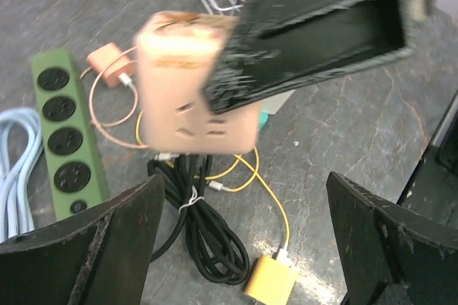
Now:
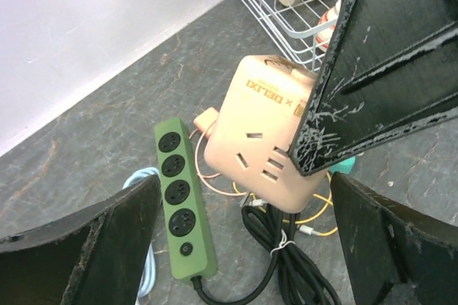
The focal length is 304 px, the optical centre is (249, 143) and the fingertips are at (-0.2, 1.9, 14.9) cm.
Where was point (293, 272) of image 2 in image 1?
[202, 227]
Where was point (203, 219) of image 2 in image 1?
[99, 173]
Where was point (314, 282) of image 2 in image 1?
[223, 237]
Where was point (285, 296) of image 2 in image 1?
[193, 252]
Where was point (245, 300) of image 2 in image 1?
[150, 259]
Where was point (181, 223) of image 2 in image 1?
[72, 178]
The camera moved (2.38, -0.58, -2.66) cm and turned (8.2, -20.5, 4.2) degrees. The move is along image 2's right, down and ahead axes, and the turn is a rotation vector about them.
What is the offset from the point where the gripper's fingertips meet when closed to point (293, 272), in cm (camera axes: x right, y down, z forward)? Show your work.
In image 1: (202, 227)
Lens distortion: small
Without the rotation = (202, 227) rotated by (-8.2, 20.5, -4.2) degrees = (321, 277)
Disparity in x = 321 − 293 = 28 px
Pixels from centre = 321 − 249 = 72 px
Depth = (focal length × move right − pixels from centre × move ahead) / disparity = (304 × 2.38 − 72 × (-2.66)) / 28 = (723.52 − (-191.52)) / 28 = 915.04 / 28 = 32.7 cm
Right of the camera = (x − centre x) × depth / focal length = (293 − 249) × 32.7 / 304 = 4.7 cm
Down from the camera = (y − centre y) × depth / focal length = (272 − 143) × 32.7 / 304 = 13.9 cm
From the fingertips = (right, down, depth) − fingertips = (4.7, 13.9, 32.7) − (-0.2, 1.9, 14.9) = (4.9, 12.0, 17.8) cm
Would closing now pinch that exact spot? no
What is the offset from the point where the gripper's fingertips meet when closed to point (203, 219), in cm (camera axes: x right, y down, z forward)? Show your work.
In image 1: (99, 173)
Lens distortion: small
Without the rotation = (99, 173) rotated by (-8.2, 20.5, -4.2) degrees = (220, 219)
Disparity in x = 220 − 203 = 17 px
Pixels from centre = 220 − 249 = -29 px
Depth = (focal length × move right − pixels from centre × move ahead) / disparity = (304 × 2.38 − (-29) × (-2.66)) / 17 = (723.52 − 77.14) / 17 = 646.38 / 17 = 38.0 cm
Right of the camera = (x − centre x) × depth / focal length = (203 − 249) × 38.0 / 304 = -5.8 cm
Down from the camera = (y − centre y) × depth / focal length = (219 − 143) × 38.0 / 304 = 9.5 cm
From the fingertips = (right, down, depth) − fingertips = (-5.8, 9.5, 38.0) − (-0.2, 1.9, 14.9) = (-5.6, 7.6, 23.1) cm
Would closing now pinch that exact spot? no
